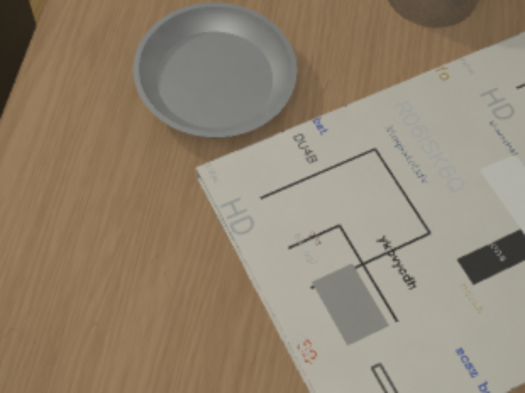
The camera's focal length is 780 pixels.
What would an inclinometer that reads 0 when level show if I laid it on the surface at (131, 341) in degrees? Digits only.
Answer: 0
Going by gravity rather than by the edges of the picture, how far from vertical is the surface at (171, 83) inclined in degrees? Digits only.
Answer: 90
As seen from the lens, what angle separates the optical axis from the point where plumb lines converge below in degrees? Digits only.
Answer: 27
